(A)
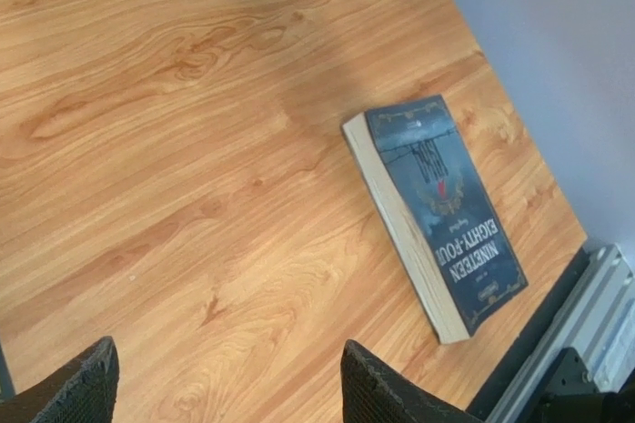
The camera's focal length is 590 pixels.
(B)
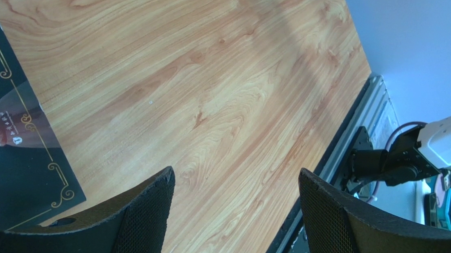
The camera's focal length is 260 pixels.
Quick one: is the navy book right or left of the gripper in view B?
Left
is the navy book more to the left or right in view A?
Right
